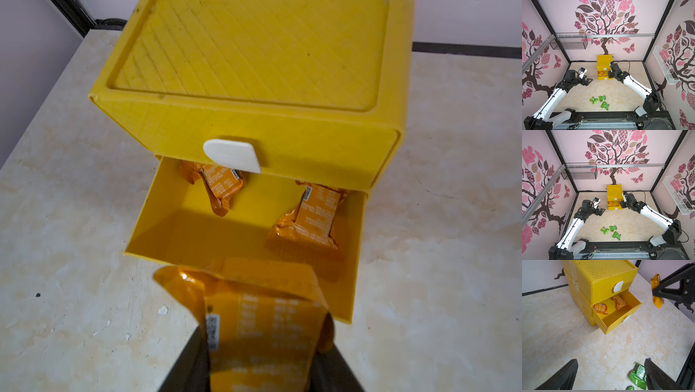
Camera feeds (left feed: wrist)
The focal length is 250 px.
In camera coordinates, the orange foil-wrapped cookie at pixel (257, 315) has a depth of 2.9 inches.
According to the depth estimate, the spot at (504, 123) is 13.0 inches from the camera.
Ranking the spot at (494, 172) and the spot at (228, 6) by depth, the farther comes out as the spot at (494, 172).
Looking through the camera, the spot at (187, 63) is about 6.3 inches away.
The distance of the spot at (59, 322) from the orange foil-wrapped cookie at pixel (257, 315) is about 16.6 inches.
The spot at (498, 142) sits 12.7 inches from the camera.
